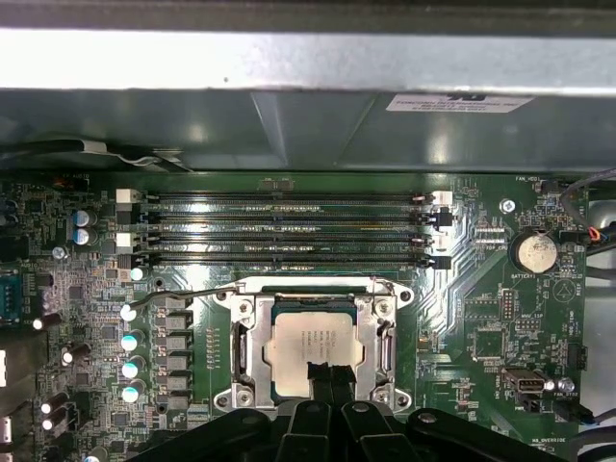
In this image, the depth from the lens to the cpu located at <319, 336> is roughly 19.2 cm.
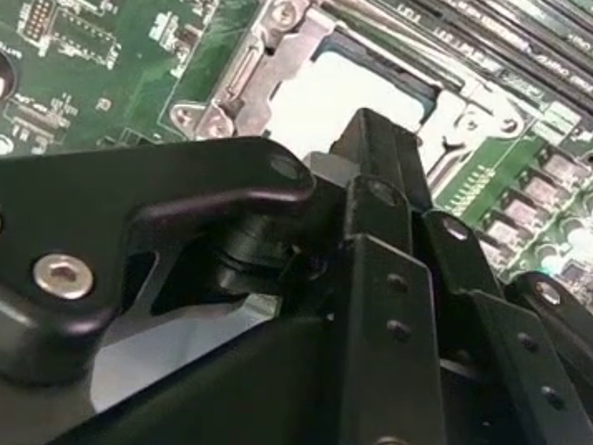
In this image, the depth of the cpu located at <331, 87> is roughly 21.0 cm.
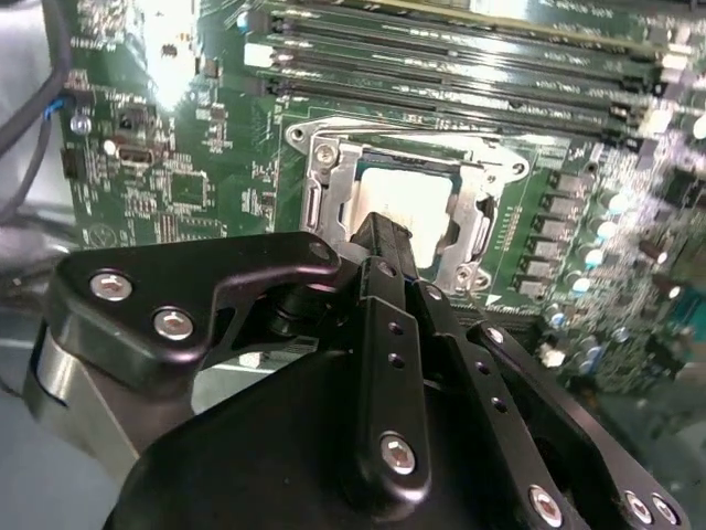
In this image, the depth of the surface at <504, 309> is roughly 22.4 cm.
